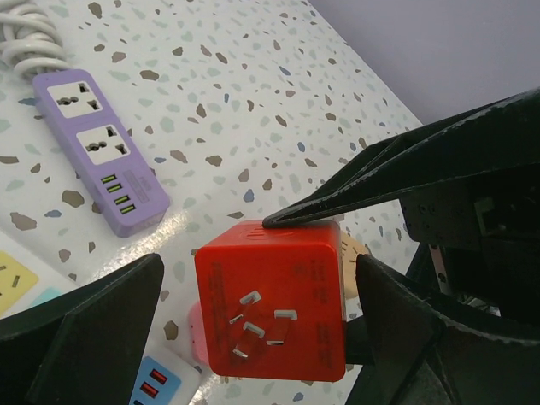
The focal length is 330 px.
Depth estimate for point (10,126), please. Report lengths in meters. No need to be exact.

0.30 m

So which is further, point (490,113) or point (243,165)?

point (243,165)

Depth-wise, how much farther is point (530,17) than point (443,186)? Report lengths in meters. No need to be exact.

0.35 m

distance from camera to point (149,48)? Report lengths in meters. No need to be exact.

0.41 m

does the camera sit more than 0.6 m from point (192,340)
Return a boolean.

false

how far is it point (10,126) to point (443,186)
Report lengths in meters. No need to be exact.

0.35 m

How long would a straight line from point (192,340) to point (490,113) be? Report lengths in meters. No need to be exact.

0.27 m

